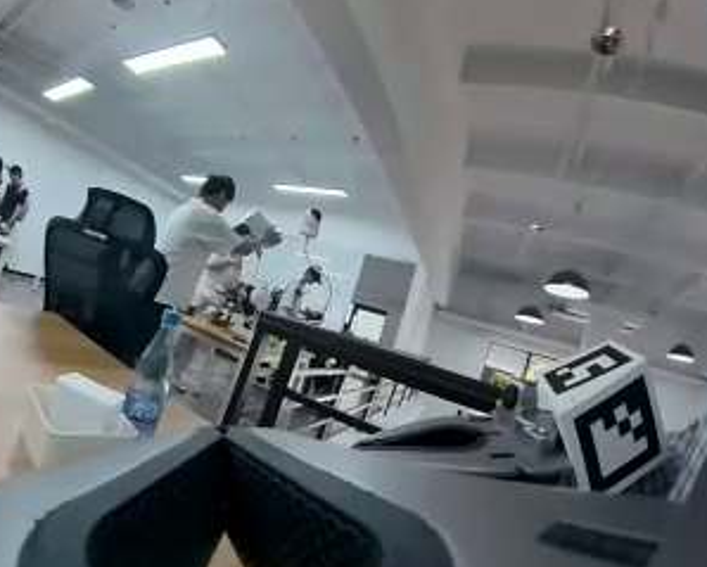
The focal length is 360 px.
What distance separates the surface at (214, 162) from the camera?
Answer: 5386 mm.
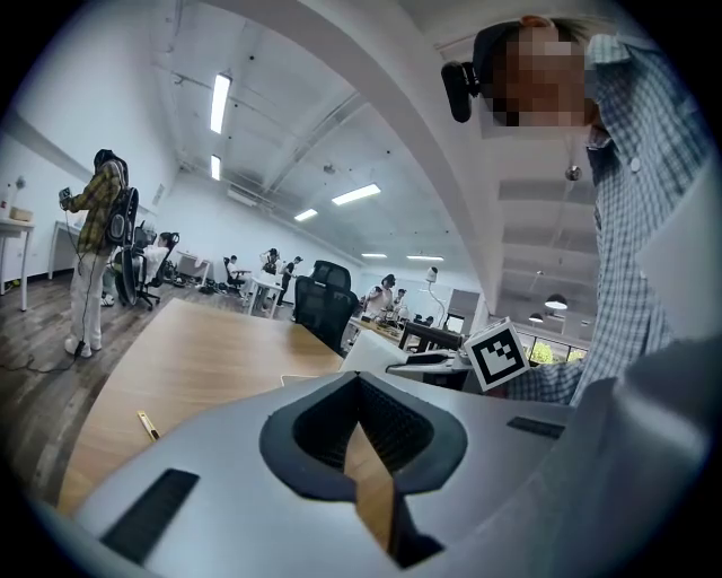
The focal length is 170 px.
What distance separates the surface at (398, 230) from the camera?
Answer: 5070 mm.
